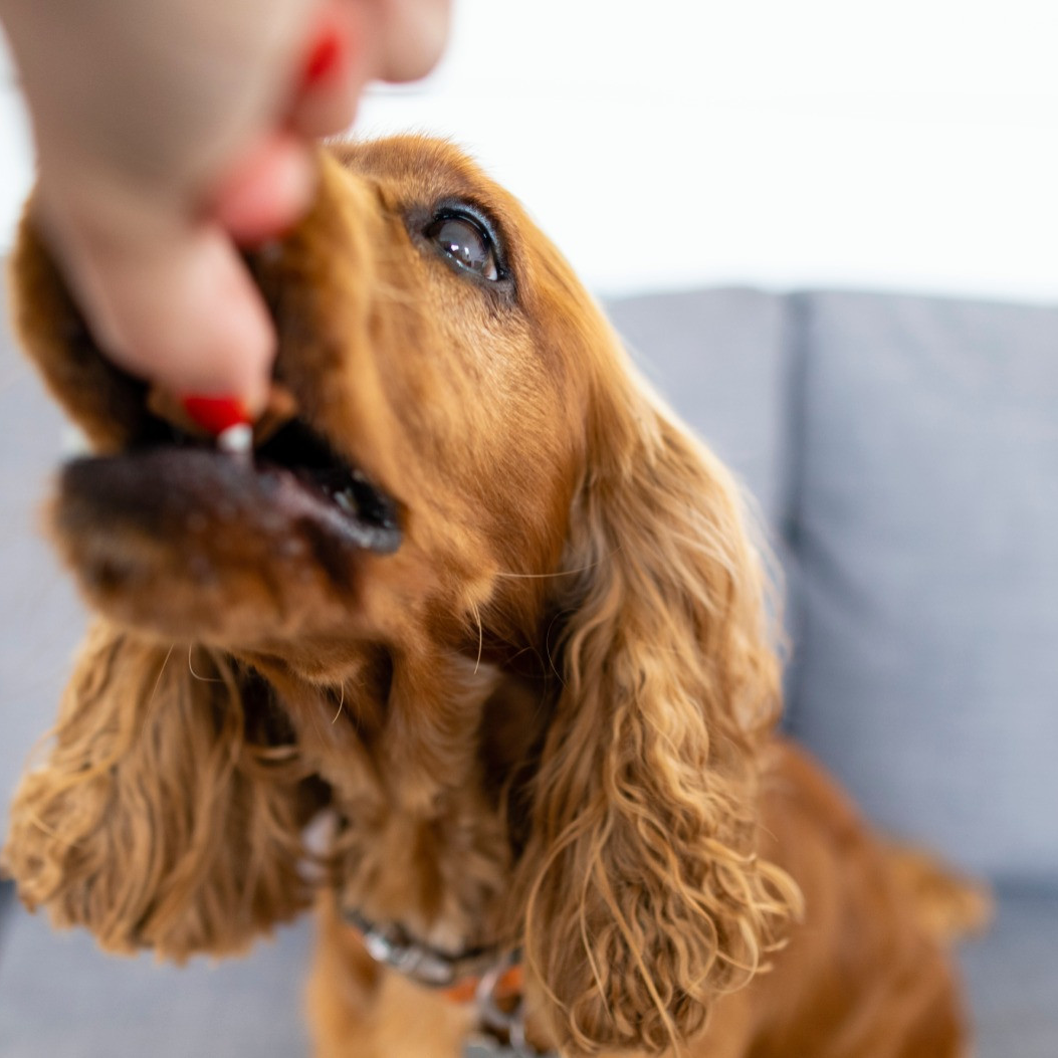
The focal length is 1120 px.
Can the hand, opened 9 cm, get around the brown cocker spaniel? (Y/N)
N
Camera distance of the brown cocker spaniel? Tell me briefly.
Looks like 29.6 cm.
